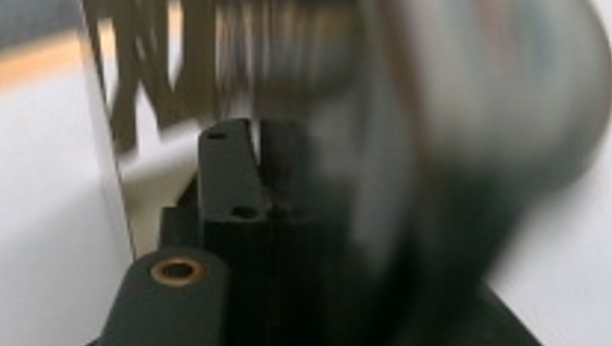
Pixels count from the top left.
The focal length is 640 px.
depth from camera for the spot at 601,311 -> 35.5 centimetres
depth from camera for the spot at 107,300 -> 31.1 centimetres
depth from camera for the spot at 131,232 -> 32.1 centimetres
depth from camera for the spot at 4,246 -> 31.8 centimetres
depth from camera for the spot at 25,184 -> 34.1 centimetres
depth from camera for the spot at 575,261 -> 37.1 centimetres
